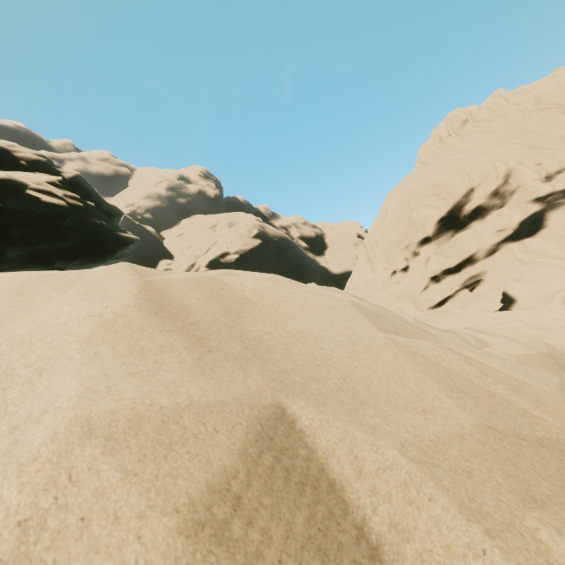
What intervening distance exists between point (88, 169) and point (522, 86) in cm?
9298

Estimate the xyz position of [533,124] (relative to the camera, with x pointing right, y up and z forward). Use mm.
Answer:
(29311, 18493, 32969)

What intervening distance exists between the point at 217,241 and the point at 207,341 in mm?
63960

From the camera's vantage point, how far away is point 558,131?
101ft

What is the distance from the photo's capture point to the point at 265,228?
230 ft

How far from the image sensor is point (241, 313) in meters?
1.12

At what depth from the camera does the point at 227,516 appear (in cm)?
39

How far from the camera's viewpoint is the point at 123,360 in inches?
25.3

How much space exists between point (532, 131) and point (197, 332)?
4587 cm

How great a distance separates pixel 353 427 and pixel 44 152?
101743 mm

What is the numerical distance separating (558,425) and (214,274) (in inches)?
65.7

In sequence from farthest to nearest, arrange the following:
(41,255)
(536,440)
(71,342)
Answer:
(41,255) → (536,440) → (71,342)

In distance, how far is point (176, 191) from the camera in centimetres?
7650

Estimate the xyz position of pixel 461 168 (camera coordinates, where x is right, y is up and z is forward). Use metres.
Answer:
(18.45, 11.80, 29.16)

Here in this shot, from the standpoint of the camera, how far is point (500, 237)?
88.9ft

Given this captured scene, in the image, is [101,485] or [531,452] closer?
[101,485]

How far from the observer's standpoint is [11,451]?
40 cm

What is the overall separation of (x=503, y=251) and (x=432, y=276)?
649 cm

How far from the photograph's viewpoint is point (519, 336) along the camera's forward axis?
3.55 metres

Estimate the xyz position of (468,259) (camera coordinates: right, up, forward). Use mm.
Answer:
(18326, 2220, 27859)

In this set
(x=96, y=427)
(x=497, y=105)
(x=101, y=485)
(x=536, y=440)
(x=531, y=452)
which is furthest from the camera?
(x=497, y=105)

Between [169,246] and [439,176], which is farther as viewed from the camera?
[169,246]

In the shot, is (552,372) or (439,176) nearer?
(552,372)
